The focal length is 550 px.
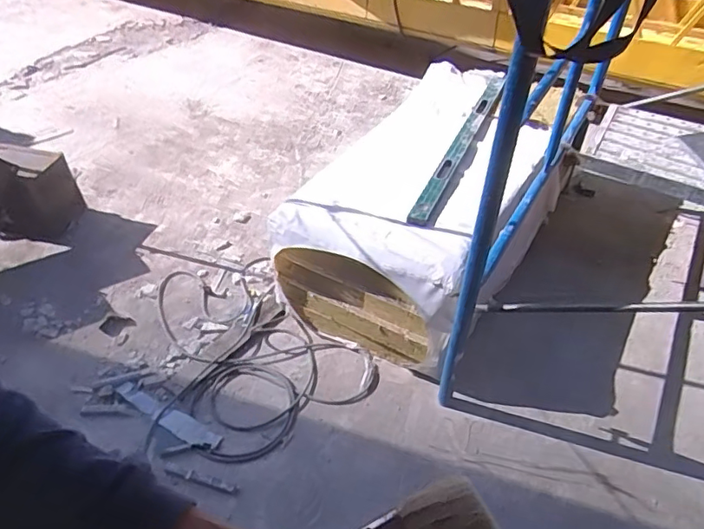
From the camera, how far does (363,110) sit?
9.369 feet

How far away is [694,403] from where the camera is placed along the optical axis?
1.52m

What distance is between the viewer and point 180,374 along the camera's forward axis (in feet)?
5.41

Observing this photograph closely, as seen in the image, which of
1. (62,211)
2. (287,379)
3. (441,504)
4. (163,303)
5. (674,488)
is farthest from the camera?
(62,211)

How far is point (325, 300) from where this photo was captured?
65.57 inches

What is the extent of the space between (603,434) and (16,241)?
2.11 m

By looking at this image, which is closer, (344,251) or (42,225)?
(344,251)

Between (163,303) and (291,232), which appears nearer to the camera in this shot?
(291,232)

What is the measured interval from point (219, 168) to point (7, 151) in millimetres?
807

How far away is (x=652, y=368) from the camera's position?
5.330 ft

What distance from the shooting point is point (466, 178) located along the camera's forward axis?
1666mm

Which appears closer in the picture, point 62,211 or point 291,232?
point 291,232

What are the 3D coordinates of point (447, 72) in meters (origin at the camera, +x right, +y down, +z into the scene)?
(0.390, -0.781, 2.227)

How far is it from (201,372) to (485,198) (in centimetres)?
102.4

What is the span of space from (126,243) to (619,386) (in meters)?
1.83

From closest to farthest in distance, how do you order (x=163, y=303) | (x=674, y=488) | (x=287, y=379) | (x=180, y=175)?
(x=674, y=488) → (x=287, y=379) → (x=163, y=303) → (x=180, y=175)

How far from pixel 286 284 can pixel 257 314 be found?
0.538 feet

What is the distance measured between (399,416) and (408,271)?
1.364 ft

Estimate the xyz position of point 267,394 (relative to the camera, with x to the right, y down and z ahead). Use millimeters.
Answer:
(-246, 379, 1604)

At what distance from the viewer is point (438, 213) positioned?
1.57 metres

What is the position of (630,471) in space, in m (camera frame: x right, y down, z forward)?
(0.723, 0.536, 1.386)

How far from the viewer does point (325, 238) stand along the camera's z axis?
4.982ft

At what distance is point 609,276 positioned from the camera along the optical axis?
1.93m
